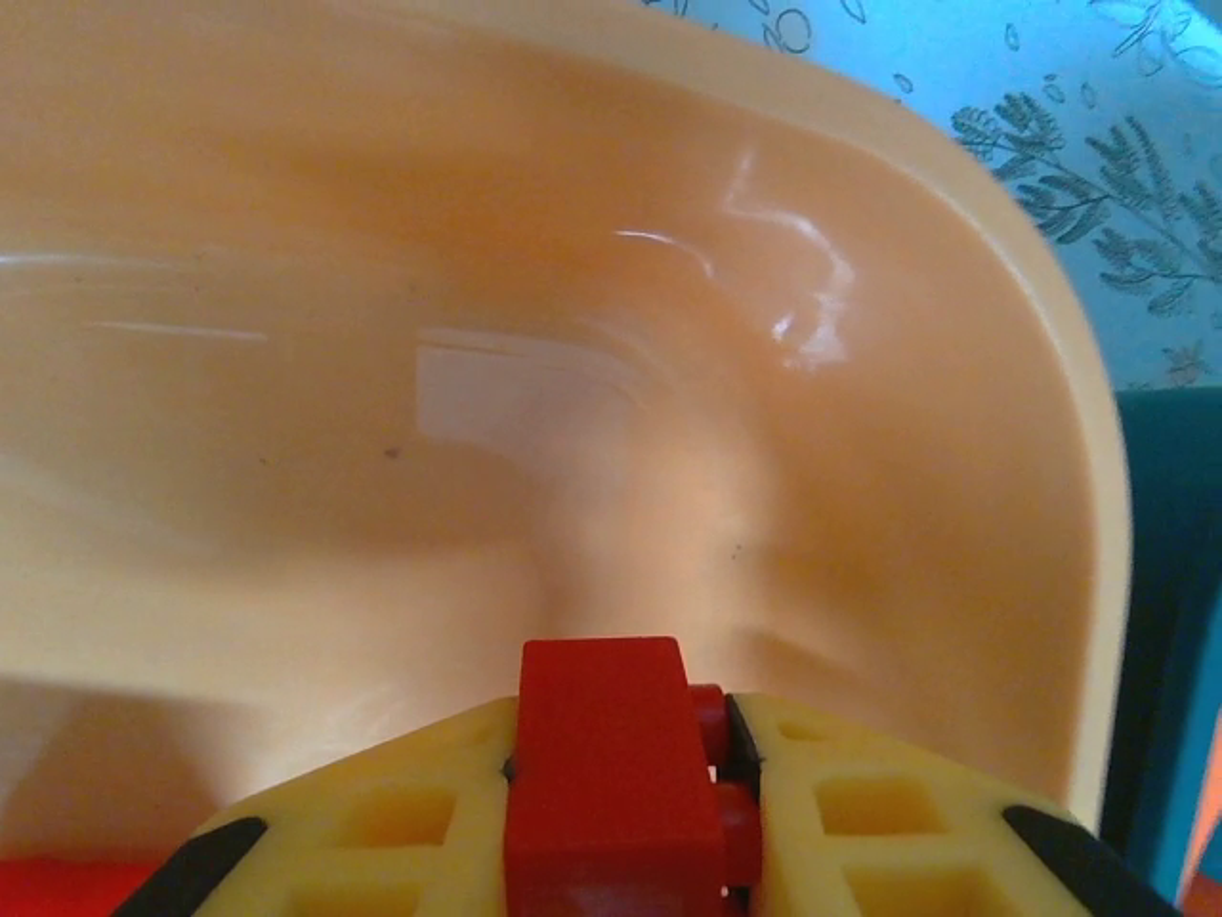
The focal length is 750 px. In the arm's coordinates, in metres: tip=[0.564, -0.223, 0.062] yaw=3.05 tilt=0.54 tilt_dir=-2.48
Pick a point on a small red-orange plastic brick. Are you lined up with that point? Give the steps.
Small red-orange plastic brick: pixel (613, 826)
Where the gripper would land: (551, 651)
Gap right in the image ≈ -0.013 m (as if seen from straight overhead; perspective puts the point's pixel right of the landing spot)
Gap up in the image ≈ 0.005 m (as if seen from straight overhead; perspective puts the point's pixel below the landing spot)
Image right, in the arm's axes = (cos(yaw), sin(yaw)) = (cos(3.05), sin(3.05)) = (-0.996, 0.091)
Image up, in the arm's axes = (-sin(yaw), cos(yaw)) = (-0.091, -0.996)
Move = gap right × image right + gap up × image up = -0.013 × (-0.996, 0.091) + 0.005 × (-0.091, -0.996) = (0.012, -0.006) m
Target = tip + move = (0.564, -0.223) + (0.012, -0.006) = (0.576, -0.229) m
Distance to move = √(0.012² + (-0.006)²) = 0.013 m
Lined up (within 0.02 m)? 0.013 < 0.02, so yes
